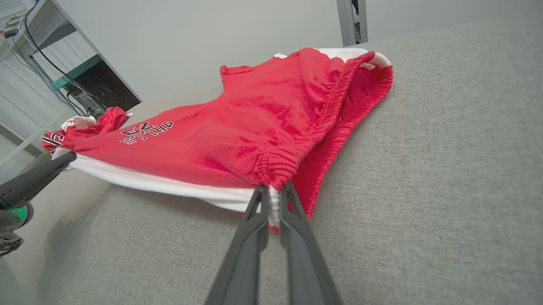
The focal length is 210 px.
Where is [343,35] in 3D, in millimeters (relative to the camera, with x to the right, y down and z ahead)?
(201, -320, 573)

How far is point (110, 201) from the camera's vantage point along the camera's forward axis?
260 millimetres

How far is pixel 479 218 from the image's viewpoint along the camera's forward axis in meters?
0.107

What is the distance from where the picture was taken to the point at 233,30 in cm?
64.9

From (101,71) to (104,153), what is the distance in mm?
1575

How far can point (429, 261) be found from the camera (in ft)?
0.343

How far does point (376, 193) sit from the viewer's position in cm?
13.8

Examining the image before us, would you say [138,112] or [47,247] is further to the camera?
[138,112]

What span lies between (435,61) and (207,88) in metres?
0.352

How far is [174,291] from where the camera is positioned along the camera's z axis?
151mm

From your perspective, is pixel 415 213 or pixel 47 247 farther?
pixel 47 247

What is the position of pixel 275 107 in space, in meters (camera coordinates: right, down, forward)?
(0.005, -0.040, 0.189)

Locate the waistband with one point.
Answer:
(352,98)

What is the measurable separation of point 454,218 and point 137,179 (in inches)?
9.11

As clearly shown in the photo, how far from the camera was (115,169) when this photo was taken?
20.8 centimetres

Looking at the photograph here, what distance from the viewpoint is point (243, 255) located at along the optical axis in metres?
0.062

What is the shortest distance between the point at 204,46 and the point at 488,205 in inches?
31.65

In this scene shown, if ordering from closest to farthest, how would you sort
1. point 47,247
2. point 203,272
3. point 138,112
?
point 203,272, point 47,247, point 138,112
